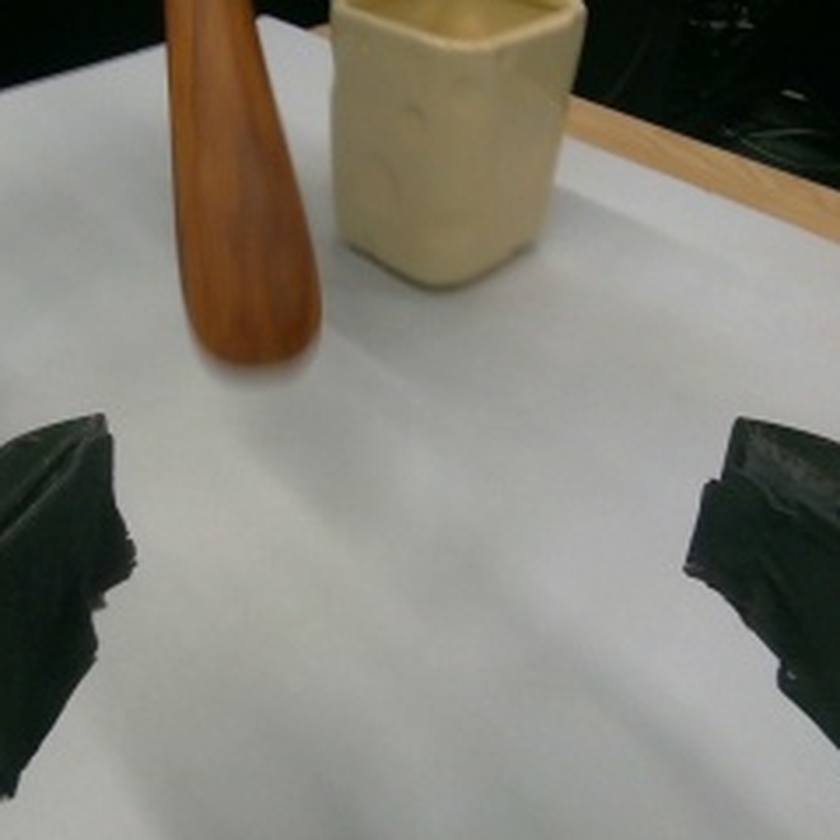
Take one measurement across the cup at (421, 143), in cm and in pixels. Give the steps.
True size ~ 9.6 cm
Edges: (334, 143), (558, 143)
Size in the image = 558 - 334 = 224 px
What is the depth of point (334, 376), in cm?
31.0
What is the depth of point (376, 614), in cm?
23.3
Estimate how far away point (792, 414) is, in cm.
29.1
